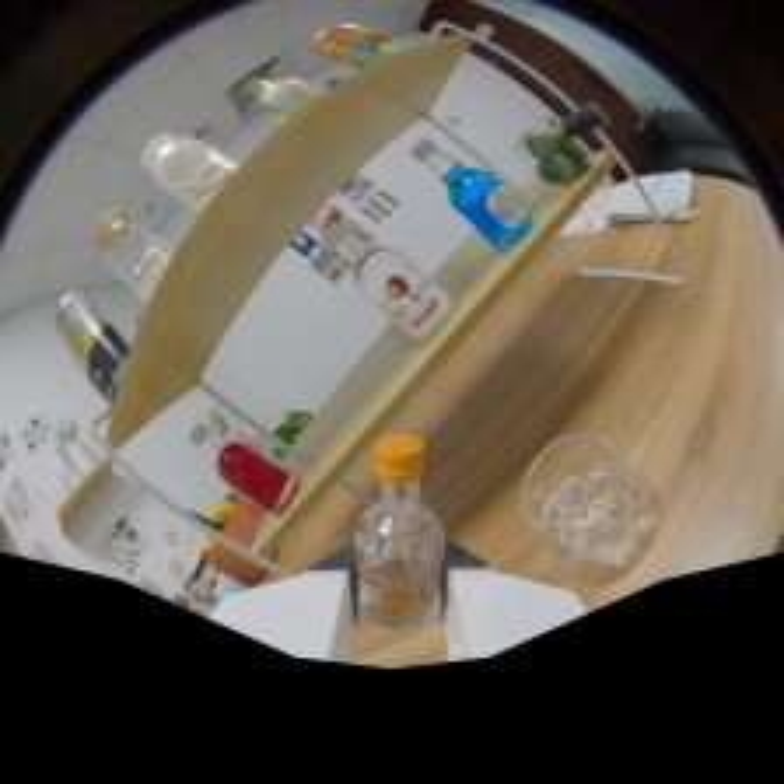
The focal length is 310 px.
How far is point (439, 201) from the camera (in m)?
1.751
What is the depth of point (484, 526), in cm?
26.1
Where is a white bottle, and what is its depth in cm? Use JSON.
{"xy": [386, 278], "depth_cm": 17.7}
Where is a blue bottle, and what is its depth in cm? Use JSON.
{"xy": [477, 194], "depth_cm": 16.4}
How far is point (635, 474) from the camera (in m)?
0.122
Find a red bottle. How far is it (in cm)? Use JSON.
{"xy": [250, 474], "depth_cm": 21.3}
